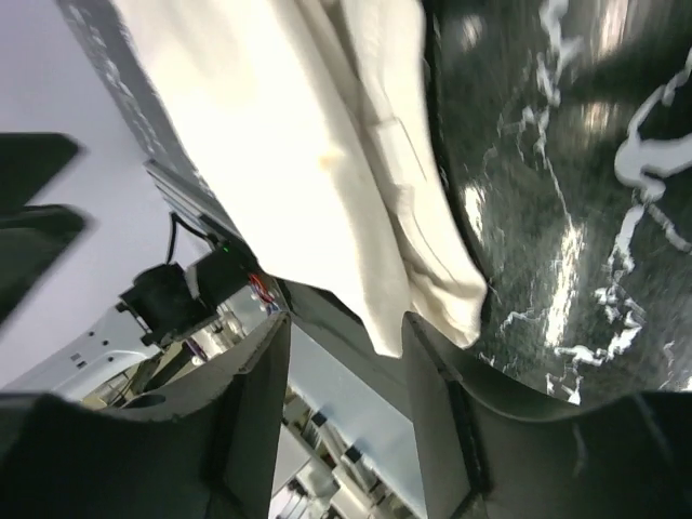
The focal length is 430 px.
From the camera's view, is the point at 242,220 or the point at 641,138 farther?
the point at 242,220

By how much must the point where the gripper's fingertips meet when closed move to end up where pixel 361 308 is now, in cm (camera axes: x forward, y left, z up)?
(8.3, -0.8, -0.5)

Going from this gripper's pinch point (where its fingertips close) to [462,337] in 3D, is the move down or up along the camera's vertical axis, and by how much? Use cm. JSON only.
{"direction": "down", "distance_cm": 2.3}

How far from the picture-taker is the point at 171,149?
0.522 m

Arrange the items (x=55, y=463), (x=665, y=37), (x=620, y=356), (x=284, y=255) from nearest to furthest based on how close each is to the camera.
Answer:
(x=55, y=463) < (x=665, y=37) < (x=620, y=356) < (x=284, y=255)

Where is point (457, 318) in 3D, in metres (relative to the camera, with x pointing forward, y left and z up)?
(0.234, -0.059, -0.030)

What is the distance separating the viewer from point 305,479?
2.303m

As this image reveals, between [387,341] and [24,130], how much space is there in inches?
24.63

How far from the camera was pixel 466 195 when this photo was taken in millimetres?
185

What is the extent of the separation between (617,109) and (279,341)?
0.117 metres

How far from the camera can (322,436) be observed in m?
0.897

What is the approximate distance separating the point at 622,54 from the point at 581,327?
0.366ft

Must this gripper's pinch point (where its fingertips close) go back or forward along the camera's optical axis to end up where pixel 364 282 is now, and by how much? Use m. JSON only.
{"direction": "forward", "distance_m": 0.072}

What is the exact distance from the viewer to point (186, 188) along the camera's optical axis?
59.2cm

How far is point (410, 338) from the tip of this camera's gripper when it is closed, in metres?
0.028

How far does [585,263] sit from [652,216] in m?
0.033

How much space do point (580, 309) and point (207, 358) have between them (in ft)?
5.047

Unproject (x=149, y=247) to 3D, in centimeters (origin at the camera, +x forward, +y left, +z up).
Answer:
(78.1, 37.2, 3.2)

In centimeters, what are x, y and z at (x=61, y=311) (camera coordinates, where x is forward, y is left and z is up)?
(71.6, 49.5, -8.2)

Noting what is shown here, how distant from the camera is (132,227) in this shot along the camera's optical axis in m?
0.743

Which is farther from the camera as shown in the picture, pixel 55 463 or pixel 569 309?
pixel 569 309

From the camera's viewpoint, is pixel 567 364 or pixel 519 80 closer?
pixel 519 80

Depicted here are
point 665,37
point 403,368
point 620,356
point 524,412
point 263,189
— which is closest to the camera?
point 524,412

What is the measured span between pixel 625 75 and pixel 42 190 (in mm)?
247

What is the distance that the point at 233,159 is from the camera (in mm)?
275

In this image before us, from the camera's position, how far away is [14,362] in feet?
2.301

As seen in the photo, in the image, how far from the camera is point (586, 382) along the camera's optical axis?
7.83 inches
